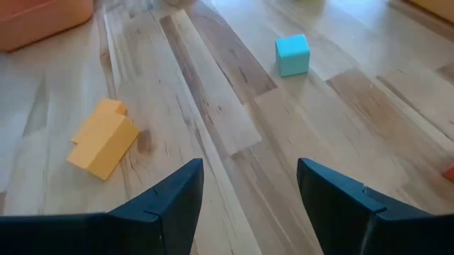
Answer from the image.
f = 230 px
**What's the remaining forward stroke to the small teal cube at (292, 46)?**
Estimated 0.151 m.

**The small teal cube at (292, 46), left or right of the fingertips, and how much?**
0.051 m right to line up with the small teal cube at (292, 46).

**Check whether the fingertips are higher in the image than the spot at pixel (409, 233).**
Yes.

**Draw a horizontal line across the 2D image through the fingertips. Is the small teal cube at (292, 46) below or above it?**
The small teal cube at (292, 46) appears above the fingertips in the 2D image.

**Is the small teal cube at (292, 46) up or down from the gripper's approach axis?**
To aim directly at the small teal cube at (292, 46), the end effector must shift, in its own frame, up.

